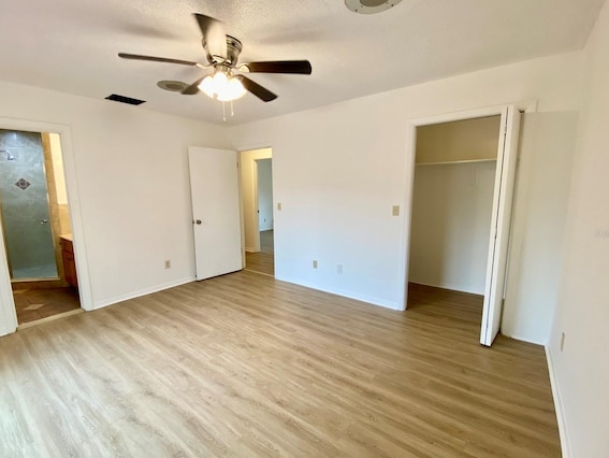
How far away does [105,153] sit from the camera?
3.25 meters

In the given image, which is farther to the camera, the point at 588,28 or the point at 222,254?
the point at 222,254

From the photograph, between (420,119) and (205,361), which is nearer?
(205,361)

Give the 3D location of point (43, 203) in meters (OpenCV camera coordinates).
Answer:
(-3.77, -0.36, 3.94)

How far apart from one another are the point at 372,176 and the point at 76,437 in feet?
10.7

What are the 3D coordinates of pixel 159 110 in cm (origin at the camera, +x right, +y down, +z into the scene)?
(-188, -153, 362)

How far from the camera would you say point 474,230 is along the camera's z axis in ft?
12.3

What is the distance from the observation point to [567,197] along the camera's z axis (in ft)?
7.79

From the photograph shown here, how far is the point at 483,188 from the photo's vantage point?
11.9 ft

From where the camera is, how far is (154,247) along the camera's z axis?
12.5 ft

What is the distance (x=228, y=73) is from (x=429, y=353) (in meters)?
2.64

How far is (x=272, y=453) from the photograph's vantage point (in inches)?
59.4

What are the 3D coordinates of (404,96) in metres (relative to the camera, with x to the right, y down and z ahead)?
(1.02, -1.36, 3.00)

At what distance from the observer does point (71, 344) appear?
250cm

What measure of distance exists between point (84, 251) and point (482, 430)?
3958mm

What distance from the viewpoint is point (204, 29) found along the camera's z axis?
143 centimetres

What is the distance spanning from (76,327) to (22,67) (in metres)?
2.40

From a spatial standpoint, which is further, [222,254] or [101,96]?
[222,254]

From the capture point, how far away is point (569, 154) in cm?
235

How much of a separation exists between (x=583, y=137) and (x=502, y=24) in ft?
3.08

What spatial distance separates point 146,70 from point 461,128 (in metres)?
3.63

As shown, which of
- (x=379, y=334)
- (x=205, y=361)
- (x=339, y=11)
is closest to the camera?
(x=339, y=11)

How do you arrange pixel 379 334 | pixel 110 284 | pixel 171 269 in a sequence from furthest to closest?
pixel 171 269 > pixel 110 284 > pixel 379 334
